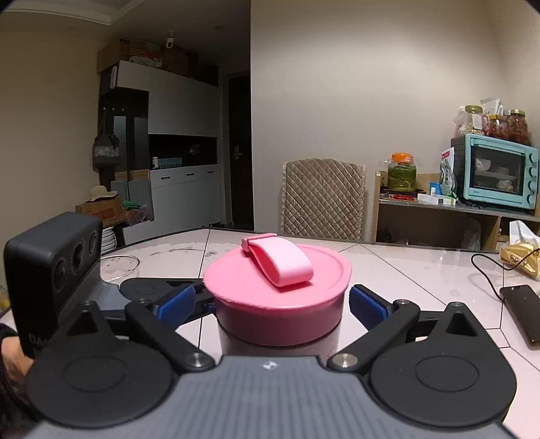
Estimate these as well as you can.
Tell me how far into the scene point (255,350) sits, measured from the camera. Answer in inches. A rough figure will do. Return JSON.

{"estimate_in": 5}

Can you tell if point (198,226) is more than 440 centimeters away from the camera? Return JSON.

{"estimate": false}

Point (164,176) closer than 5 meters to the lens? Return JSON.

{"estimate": true}

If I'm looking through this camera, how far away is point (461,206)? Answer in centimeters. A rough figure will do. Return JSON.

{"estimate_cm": 81}

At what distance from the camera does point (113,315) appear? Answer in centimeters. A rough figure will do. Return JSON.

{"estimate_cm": 9}

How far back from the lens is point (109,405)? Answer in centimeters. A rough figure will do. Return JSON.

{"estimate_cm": 3}

